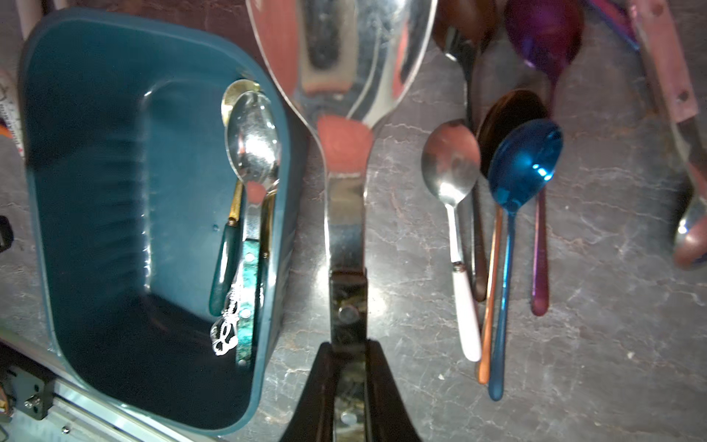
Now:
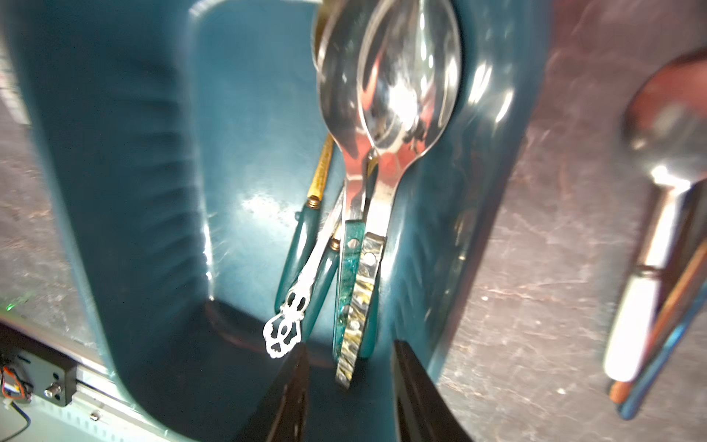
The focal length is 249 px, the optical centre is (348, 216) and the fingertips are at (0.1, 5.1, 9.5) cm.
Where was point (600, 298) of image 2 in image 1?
[445, 292]
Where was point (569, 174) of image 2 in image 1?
[398, 199]
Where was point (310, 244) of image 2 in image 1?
[232, 255]
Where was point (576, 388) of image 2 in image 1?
[451, 374]
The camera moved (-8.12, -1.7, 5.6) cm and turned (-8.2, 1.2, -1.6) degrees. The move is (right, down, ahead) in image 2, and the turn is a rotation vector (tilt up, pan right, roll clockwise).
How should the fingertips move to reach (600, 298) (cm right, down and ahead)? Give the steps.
Same point in image 1: (445, 292)
Lens distortion: small
Without the rotation = (445, 292) rotated by (8.2, -1.2, 1.6) degrees = (434, 256)
Shift in x = 434 − 600 = -166 px
Pixels from centre = 434 − 348 = 86 px
Depth = (focal length × move right − pixels from centre × move ahead) ÷ shift = (249 × (-8.12) − 86 × 5.6) ÷ (-166) = (-2021.88 − 481.6) ÷ (-166) = -2503.48 ÷ (-166) = 15.1 cm
Right of the camera ≈ 15.4 cm
Down from the camera ≈ 4.7 cm
From the fingertips = (right, down, depth) − fingertips = (15.4, 4.7, 15.1) − (0.1, 5.1, 9.5) = (15.3, -0.4, 5.6) cm
Between the fingers? no
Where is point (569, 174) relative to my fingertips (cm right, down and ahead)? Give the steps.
Same point in image 1: (398, 199)
Lens distortion: small
Without the rotation = (398, 199) rotated by (8.2, -1.2, 1.6) degrees = (394, 164)
Shift in x = 394 − 569 = -175 px
Pixels from centre = 394 − 348 = 46 px
Depth = (focal length × move right − pixels from centre × move ahead) ÷ shift = (249 × (-8.12) − 46 × 5.6) ÷ (-175) = (-2021.88 − 257.6) ÷ (-175) = -2279.48 ÷ (-175) = 13.0 cm
Right of the camera = (x − centre x) × depth ÷ focal length = (569 − 348) × 13.0 ÷ 249 = 11.5 cm
Down from the camera = (y − centre y) × depth ÷ focal length = (174 − 216) × 13.0 ÷ 249 = -2.2 cm
From the fingertips = (right, down, depth) − fingertips = (11.5, -2.2, 13.0) − (0.1, 5.1, 9.5) = (11.4, -7.3, 3.5) cm
Between the fingers? no
